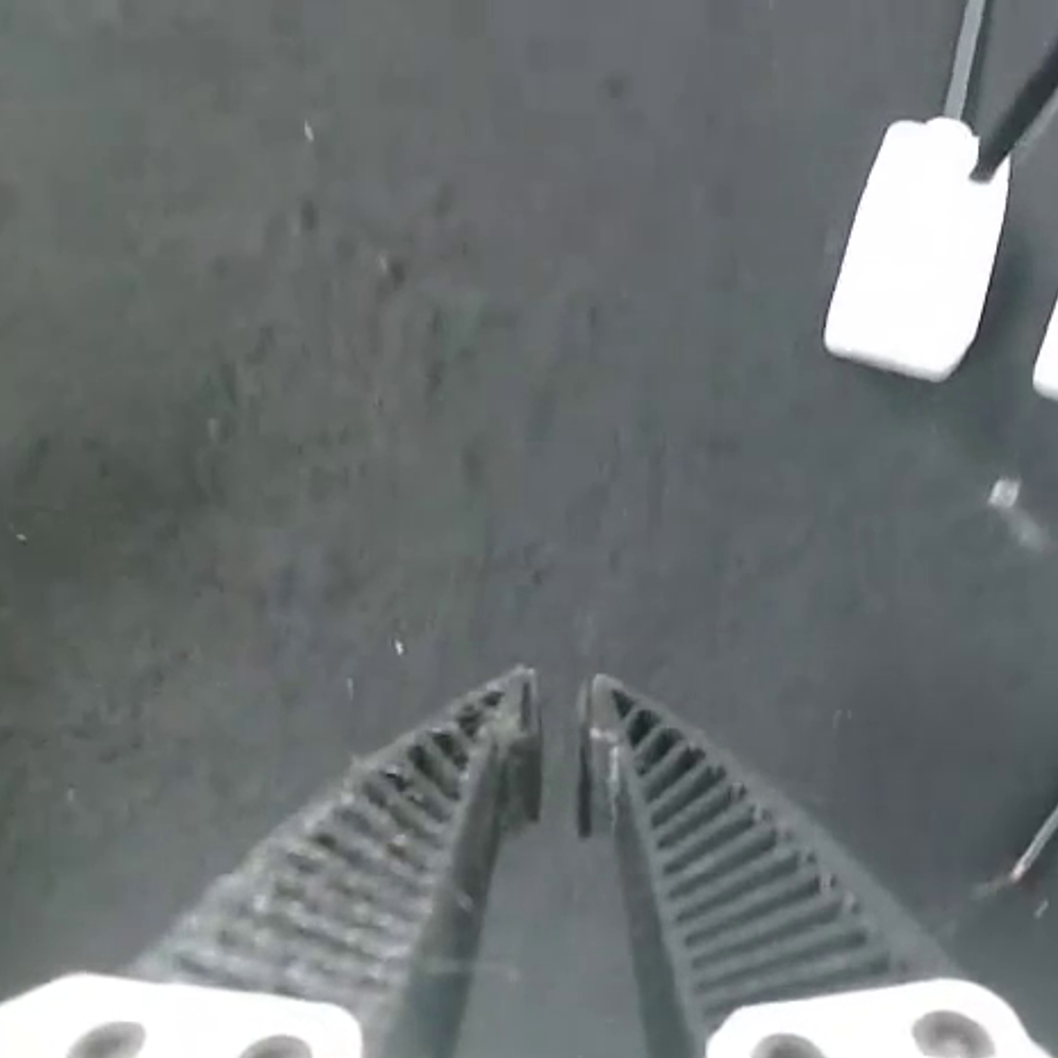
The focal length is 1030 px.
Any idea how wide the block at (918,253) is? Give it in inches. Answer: About 1.2 inches
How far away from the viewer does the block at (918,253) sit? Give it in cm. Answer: About 22.7 centimetres
